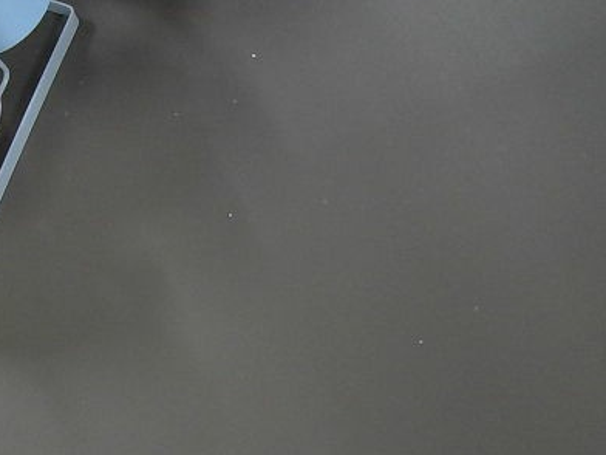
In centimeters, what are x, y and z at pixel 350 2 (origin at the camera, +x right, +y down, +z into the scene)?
(3.2, -15.2, 48.9)

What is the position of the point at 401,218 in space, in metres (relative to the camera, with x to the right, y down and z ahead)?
(0.061, -0.005, 0.451)

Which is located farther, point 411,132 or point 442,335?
point 411,132

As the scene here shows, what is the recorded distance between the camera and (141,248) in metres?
0.440

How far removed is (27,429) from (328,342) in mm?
183

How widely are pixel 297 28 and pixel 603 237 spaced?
0.775 ft

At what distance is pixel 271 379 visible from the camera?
422 mm

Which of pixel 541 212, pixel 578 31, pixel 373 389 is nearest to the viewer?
pixel 373 389

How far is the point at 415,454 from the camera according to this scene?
1.362ft

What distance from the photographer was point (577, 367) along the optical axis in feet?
1.419

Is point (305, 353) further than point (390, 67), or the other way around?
point (390, 67)

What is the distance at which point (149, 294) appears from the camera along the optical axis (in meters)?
0.432

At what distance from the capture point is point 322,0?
0.489m

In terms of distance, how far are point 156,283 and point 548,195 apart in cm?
24.9

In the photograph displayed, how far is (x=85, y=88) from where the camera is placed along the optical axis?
1.528 feet

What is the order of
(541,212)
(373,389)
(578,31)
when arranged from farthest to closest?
(578,31)
(541,212)
(373,389)

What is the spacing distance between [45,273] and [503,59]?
325 mm

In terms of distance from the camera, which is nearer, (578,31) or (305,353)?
(305,353)

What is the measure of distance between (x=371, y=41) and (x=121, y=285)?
0.229 meters

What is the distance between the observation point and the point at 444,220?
45.2 cm

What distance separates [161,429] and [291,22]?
0.901 feet

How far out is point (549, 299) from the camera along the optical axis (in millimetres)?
442

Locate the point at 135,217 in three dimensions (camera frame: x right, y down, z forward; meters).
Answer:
(-0.105, -0.006, 0.445)
